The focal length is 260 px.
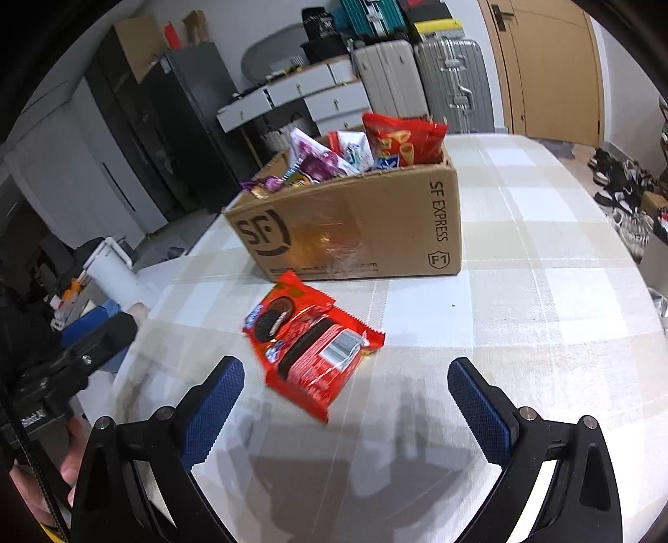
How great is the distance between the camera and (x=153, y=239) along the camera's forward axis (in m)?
2.80

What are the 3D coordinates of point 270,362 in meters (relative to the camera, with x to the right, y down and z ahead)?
(-0.066, 0.066, 0.215)

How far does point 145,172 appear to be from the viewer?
2136mm

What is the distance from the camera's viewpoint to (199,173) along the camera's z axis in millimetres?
2013

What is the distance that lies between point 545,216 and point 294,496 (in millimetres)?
396

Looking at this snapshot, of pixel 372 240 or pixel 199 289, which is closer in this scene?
pixel 372 240

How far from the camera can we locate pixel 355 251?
23.6 cm

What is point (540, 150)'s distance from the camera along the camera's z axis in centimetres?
34.6

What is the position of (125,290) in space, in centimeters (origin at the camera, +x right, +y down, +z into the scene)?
(-88.8, 0.9, 75.3)

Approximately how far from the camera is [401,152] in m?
0.17

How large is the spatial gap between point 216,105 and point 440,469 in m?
2.58

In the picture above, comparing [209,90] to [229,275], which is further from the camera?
[209,90]

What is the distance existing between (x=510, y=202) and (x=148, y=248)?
12.071 feet

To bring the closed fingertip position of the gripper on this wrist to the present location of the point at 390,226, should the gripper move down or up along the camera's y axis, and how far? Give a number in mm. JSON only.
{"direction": "up", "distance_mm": 87}

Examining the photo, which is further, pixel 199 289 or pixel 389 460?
pixel 199 289

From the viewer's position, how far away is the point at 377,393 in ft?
0.63

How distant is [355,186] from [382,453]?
201mm

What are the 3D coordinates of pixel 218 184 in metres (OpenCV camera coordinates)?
(-1.192, -0.978, 2.074)

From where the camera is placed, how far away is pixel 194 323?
340mm

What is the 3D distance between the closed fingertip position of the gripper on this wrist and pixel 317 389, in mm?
69

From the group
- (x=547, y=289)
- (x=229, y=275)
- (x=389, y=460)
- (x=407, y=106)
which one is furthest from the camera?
(x=407, y=106)

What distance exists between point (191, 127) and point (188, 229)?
1120mm

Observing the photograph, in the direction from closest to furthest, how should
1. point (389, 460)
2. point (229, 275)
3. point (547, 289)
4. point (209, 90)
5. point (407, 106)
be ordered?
1. point (389, 460)
2. point (547, 289)
3. point (229, 275)
4. point (407, 106)
5. point (209, 90)

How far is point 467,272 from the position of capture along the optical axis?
23.2cm

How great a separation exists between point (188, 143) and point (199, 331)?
91.69 inches

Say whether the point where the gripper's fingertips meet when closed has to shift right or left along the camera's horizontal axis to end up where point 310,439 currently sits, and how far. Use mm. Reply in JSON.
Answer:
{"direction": "left", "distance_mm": 29}

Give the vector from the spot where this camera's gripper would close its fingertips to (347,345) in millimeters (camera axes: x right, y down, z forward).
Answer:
(1, 8, 67)
